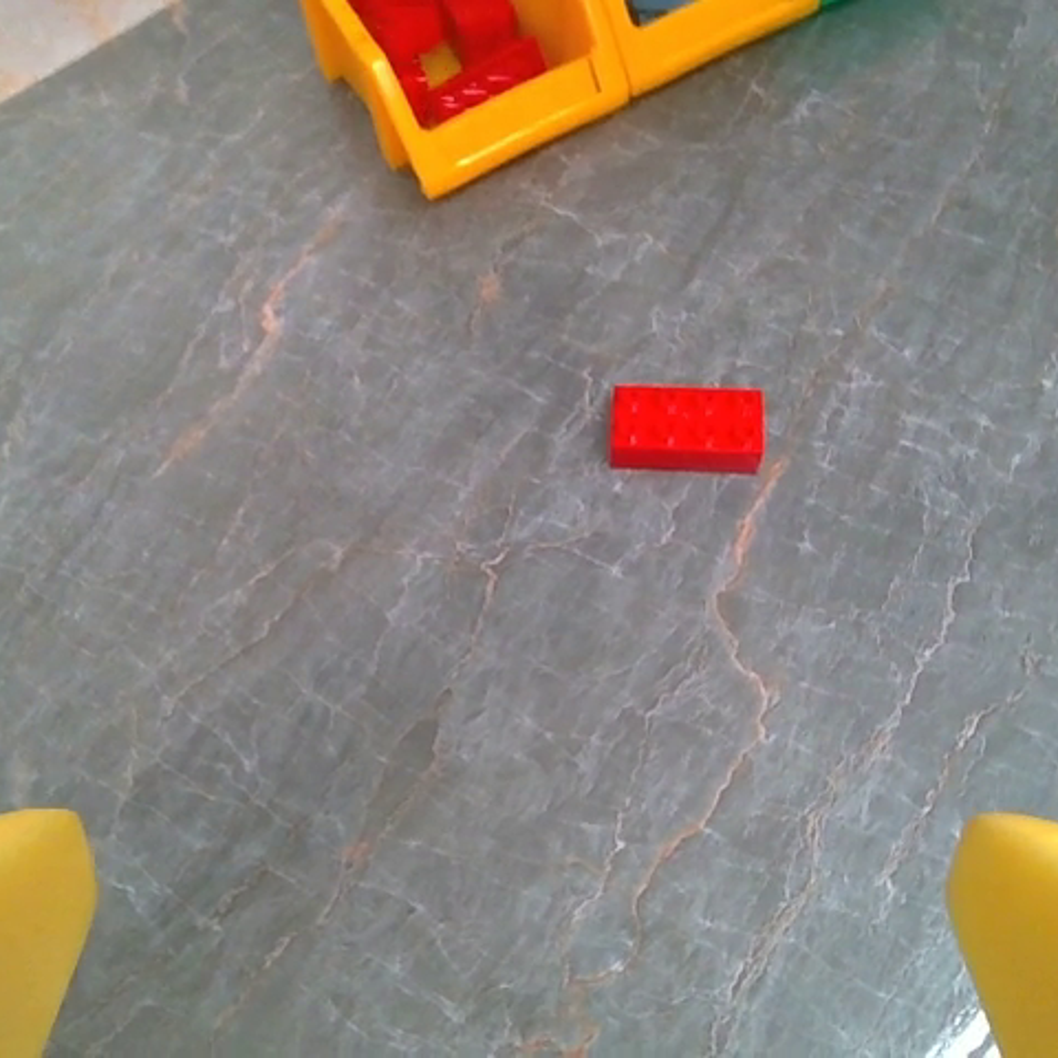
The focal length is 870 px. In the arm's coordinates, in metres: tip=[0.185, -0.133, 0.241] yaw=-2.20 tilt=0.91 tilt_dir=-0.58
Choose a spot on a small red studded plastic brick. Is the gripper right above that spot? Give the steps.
Small red studded plastic brick: at (666, 428)
Going straight down, the gripper lands at: (573, 923)
Error right in the picture ≈ 0.047 m
Error up in the picture ≈ 0.190 m
Picture right, in the arm's axes = (cos(yaw), sin(yaw)) = (cos(-2.20), sin(-2.20)) = (-0.589, -0.808)
Picture up, in the arm's axes = (-sin(yaw), cos(yaw)) = (0.808, -0.589)
Move = error right × picture right + error up × picture up = 0.047 × (-0.589, -0.808) + 0.190 × (0.808, -0.589) = (0.126, -0.150) m
New position = tip + move = (0.185, -0.133) + (0.126, -0.150) = (0.311, -0.283) m
Distance to move = √(0.126² + (-0.150)²) = 0.196 m
Lined up (within 0.02 m)? 0.196 ≥ 0.02, so no
